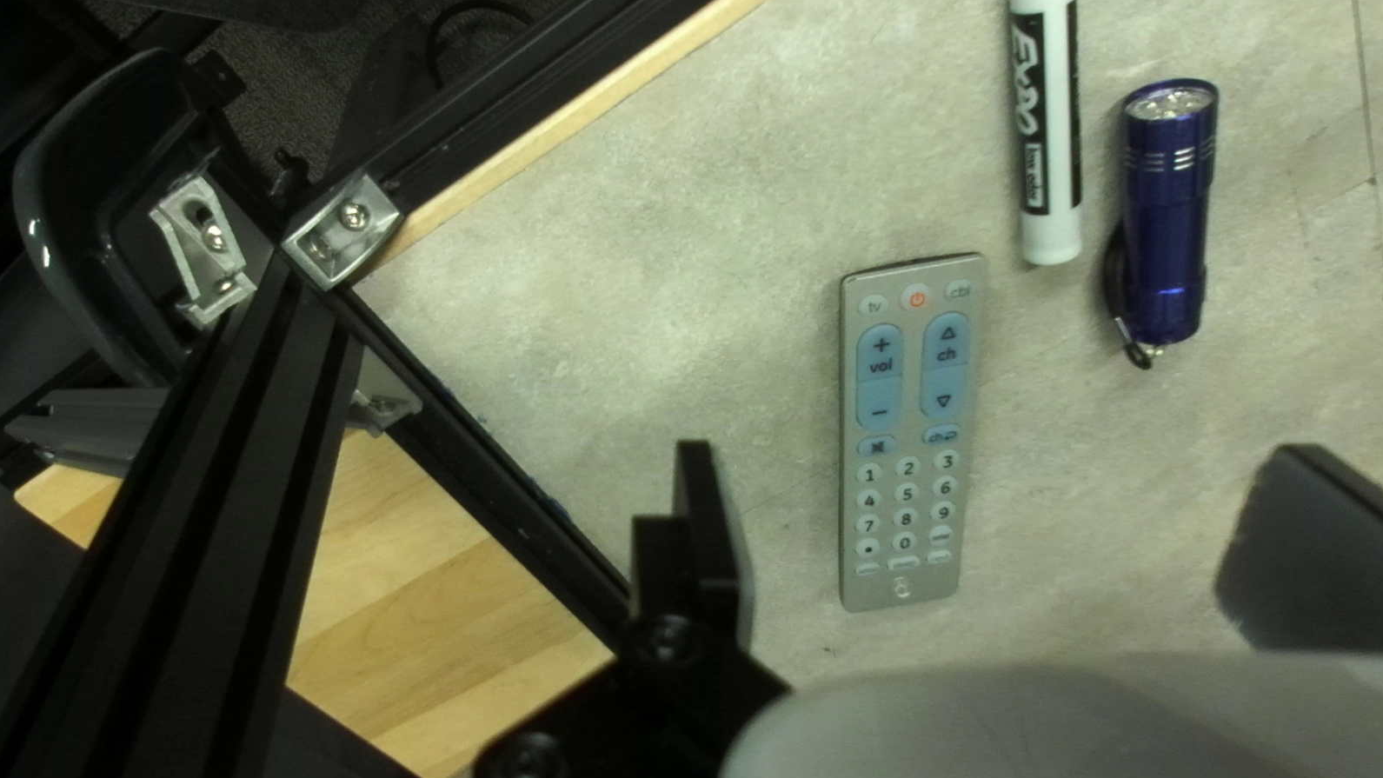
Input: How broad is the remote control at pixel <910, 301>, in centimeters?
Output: 4.8
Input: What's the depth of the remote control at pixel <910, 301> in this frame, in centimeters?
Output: 30.8
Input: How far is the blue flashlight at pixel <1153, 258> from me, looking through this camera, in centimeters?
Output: 30.6
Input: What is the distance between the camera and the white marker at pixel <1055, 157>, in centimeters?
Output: 28.4
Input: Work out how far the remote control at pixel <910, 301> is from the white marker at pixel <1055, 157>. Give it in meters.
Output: 0.059
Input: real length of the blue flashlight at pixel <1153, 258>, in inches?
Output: 3.9
